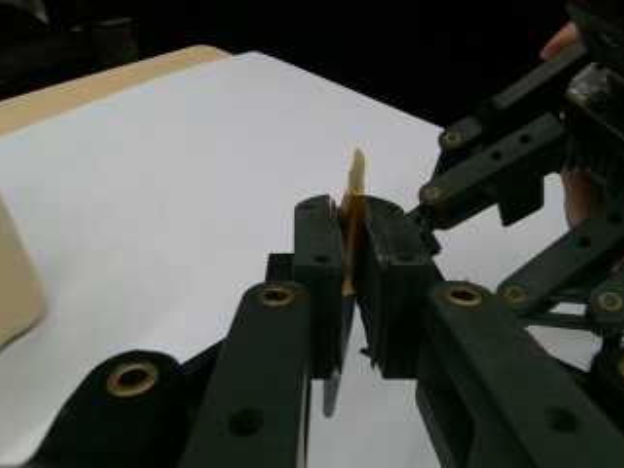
Of point <439, 412> and point <611, 242>, the more remote from the camera is point <611, 242>.
From point <77, 311> to point <611, 242> it is 27.5cm.
For point <77, 311> versus point <209, 137>, the deeper object is point <209, 137>.
